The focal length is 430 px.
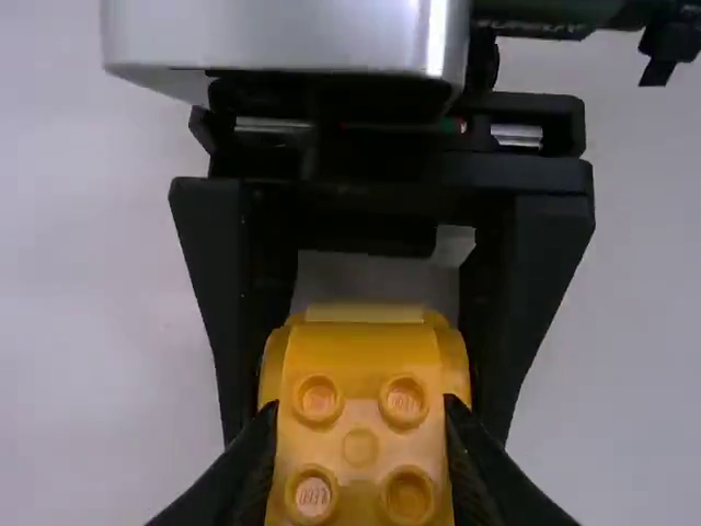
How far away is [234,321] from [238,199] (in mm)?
29

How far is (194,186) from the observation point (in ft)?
0.32

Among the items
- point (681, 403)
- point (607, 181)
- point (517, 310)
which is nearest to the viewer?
point (517, 310)

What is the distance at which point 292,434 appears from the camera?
0.264ft

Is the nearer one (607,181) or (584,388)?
(584,388)

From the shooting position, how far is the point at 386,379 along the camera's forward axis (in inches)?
3.34

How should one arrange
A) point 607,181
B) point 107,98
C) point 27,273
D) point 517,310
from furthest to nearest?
point 107,98 > point 607,181 > point 27,273 > point 517,310

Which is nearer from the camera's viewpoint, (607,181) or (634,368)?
(634,368)

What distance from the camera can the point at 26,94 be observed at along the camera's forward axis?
0.21 meters

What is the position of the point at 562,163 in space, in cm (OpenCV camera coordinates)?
(4.3, -2.2, 9.1)

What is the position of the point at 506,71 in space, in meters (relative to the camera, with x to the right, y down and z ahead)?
(0.073, -0.098, 0.212)

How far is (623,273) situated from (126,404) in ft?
0.57

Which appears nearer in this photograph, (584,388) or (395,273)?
(584,388)

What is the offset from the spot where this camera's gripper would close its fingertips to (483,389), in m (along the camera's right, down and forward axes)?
(0.028, -0.007, 0.002)

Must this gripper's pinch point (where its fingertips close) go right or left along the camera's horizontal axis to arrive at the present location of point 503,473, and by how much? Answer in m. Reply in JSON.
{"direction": "right", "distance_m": 0.020}

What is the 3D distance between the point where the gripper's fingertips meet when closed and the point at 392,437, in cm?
1.6

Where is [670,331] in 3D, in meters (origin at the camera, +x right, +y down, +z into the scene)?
(0.104, 0.021, 0.141)

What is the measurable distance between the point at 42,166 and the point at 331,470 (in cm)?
18.8

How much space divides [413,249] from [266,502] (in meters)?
0.10

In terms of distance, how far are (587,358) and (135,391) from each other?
14.4 cm

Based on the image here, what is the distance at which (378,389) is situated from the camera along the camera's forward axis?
0.09m

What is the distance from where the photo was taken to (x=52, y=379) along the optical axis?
0.441ft

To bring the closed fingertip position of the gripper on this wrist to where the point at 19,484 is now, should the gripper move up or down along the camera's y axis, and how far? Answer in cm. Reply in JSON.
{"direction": "down", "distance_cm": 2.7}

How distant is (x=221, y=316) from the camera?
103 millimetres

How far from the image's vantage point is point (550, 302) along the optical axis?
0.301 feet

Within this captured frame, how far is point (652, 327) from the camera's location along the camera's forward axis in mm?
142
